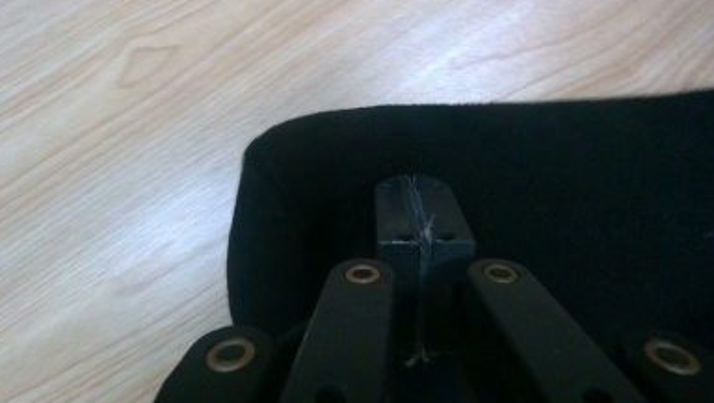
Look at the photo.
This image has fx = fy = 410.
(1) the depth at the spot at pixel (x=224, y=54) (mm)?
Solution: 129 mm
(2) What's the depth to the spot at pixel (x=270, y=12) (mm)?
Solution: 132 mm
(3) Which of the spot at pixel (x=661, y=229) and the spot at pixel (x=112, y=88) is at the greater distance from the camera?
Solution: The spot at pixel (x=112, y=88)
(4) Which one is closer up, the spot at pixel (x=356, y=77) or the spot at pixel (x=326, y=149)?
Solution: The spot at pixel (x=326, y=149)
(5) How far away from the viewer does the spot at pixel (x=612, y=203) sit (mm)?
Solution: 95 mm
